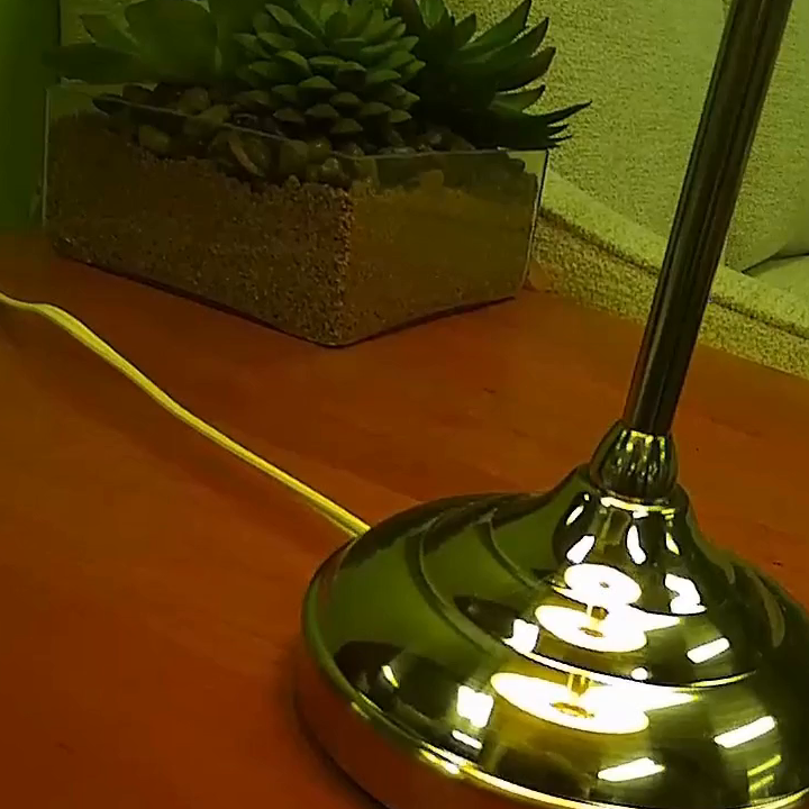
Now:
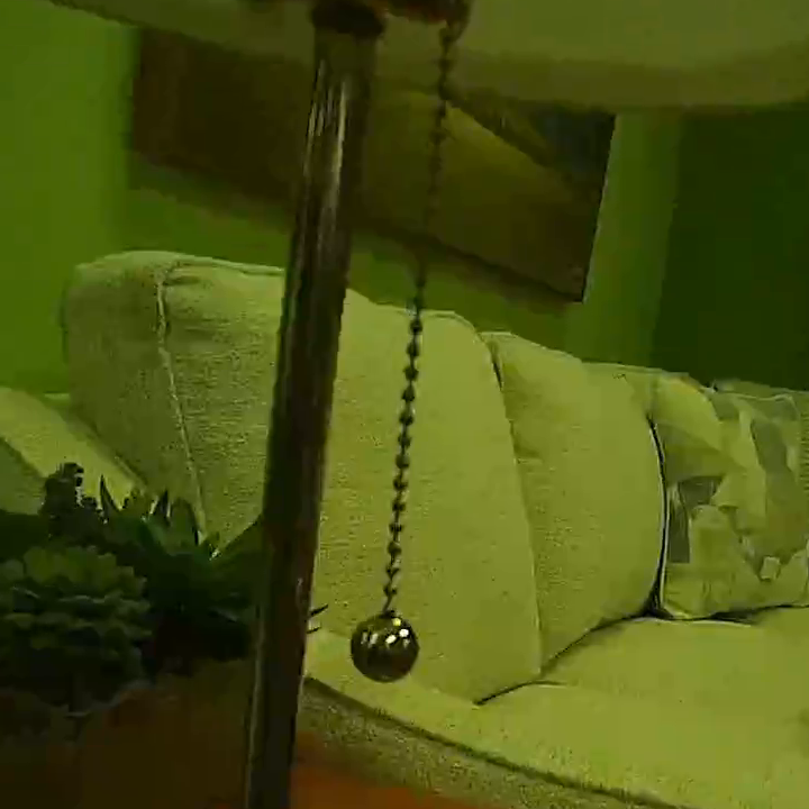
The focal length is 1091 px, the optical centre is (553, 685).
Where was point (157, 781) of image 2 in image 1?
[412, 261]
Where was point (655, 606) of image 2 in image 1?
out of view
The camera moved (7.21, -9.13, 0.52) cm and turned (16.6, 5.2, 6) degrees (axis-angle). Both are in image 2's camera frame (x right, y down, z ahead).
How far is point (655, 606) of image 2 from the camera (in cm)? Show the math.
Same point in image 1: out of view, so can't triangulate
Estimated depth ≈ 198.6 cm
